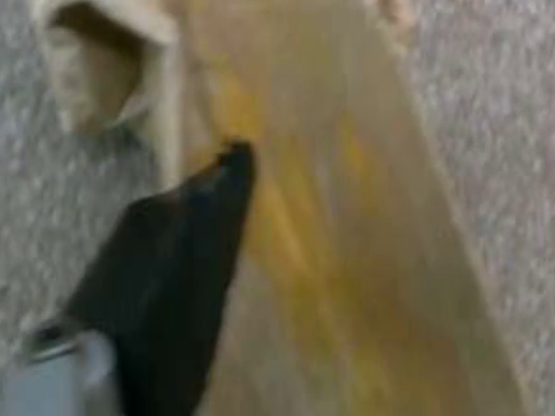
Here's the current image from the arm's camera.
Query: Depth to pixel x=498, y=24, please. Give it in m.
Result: About 0.177 metres.
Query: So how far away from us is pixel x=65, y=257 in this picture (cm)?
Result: About 13.5 centimetres.
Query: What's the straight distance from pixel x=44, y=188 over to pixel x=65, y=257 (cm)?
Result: About 1.2 centimetres.
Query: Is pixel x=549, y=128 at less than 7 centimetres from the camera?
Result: No.
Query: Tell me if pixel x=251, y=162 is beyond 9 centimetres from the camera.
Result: Yes.
